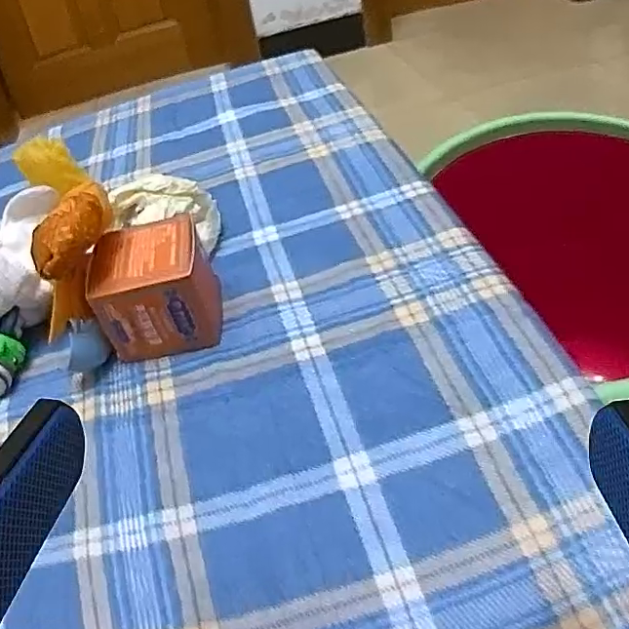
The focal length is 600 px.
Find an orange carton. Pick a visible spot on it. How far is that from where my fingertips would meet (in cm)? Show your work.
Where the fingertips would meet: pixel (347, 396), depth ≈ 12.9 cm
Orange carton: pixel (151, 287), depth ≈ 23.8 cm
Ahead = object depth − fingertip depth = 23.8 − 12.9 = 10.9 cm
Right of the fingertips ≈ -7.9 cm
Down from the fingertips ≈ -1.3 cm
Distance = √(ahead² + right² + down²) = √(10.9² + (-7.9)² + (-1.3)²) = 13.5 cm
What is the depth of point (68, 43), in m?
1.846
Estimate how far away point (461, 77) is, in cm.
169.0
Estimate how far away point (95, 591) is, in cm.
17.4
